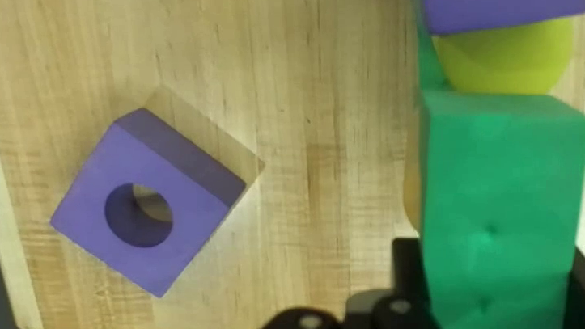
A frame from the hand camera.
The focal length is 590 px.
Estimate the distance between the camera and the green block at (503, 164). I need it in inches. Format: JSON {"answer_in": 5.3}
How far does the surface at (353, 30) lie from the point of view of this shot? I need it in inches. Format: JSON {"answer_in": 12.8}
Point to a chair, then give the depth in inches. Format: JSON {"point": null, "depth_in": null}
